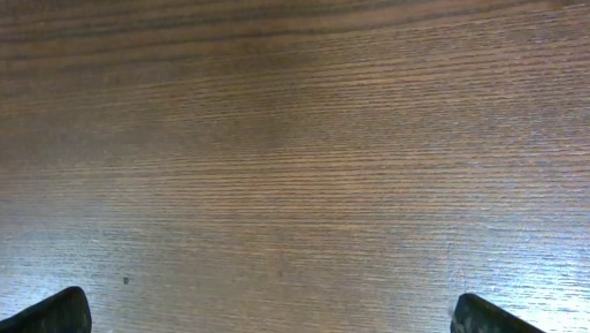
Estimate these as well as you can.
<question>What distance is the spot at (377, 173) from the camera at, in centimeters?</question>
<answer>20.2</answer>
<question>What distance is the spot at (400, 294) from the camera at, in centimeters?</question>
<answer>20.5</answer>
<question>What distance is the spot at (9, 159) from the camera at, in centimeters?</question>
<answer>24.7</answer>
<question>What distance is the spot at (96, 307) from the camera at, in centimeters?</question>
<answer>24.4</answer>
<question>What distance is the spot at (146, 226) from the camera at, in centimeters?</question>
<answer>23.1</answer>
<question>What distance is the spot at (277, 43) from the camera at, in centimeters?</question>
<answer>20.6</answer>
